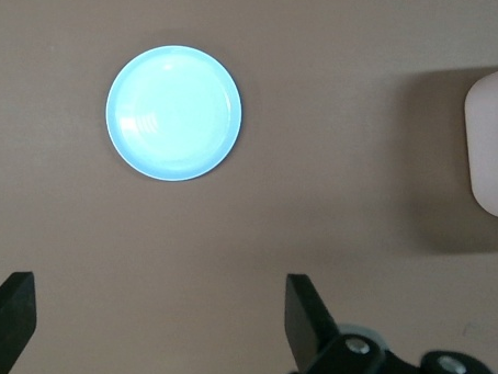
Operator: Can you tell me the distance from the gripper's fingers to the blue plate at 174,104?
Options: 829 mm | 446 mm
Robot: 446 mm
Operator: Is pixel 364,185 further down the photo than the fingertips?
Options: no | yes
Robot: no
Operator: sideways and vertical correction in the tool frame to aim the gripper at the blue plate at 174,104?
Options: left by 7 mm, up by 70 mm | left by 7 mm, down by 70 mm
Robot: left by 7 mm, up by 70 mm
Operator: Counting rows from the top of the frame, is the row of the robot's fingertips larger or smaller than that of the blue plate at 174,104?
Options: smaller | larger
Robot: larger
